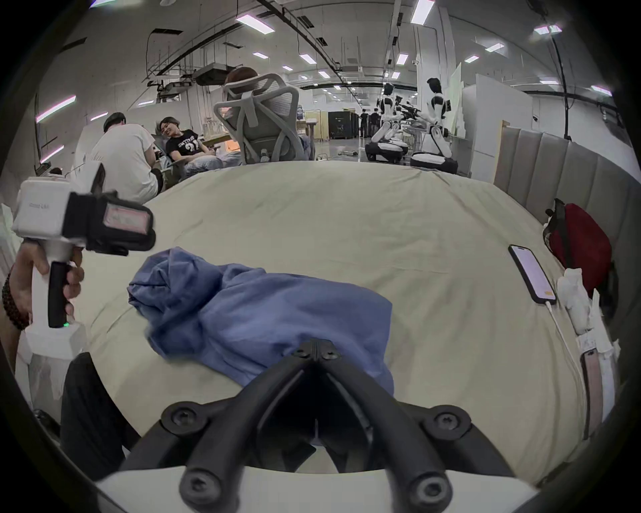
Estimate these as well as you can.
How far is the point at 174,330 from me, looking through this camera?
16.0 centimeters

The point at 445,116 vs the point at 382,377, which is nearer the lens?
the point at 382,377

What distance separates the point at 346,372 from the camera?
7.0 centimeters

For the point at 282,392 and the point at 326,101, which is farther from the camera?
the point at 326,101

